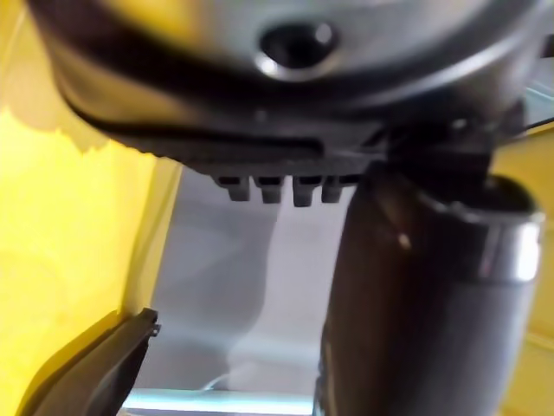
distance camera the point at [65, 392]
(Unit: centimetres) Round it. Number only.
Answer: 19
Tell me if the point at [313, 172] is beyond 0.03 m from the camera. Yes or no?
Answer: Yes
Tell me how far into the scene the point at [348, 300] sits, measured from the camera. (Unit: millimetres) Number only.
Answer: 64
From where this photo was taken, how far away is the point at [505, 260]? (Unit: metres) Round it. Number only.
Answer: 0.04
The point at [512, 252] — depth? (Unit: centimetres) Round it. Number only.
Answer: 4
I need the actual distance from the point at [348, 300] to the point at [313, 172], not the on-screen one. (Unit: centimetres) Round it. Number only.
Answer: 4
